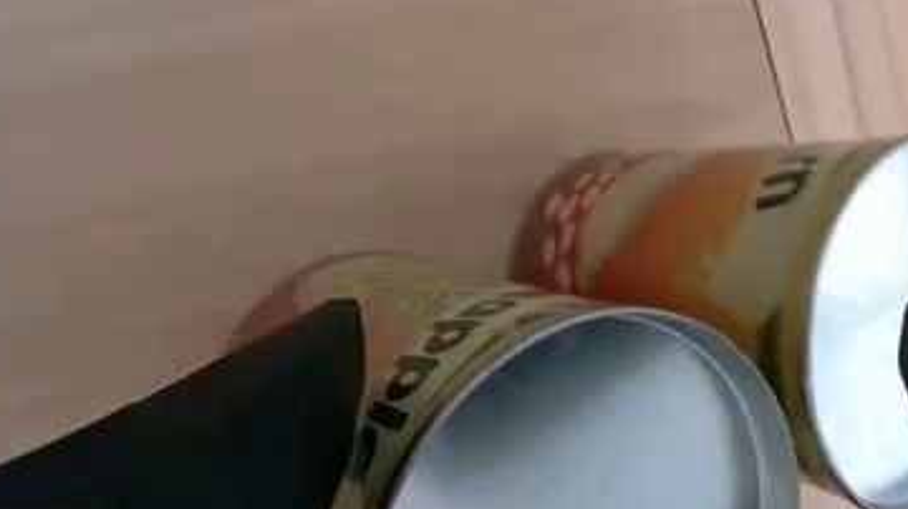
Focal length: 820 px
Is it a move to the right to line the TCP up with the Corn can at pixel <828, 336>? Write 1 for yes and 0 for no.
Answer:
1
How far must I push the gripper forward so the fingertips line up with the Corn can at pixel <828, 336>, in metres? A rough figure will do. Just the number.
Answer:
0.02
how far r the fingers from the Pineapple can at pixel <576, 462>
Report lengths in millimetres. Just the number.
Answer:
21
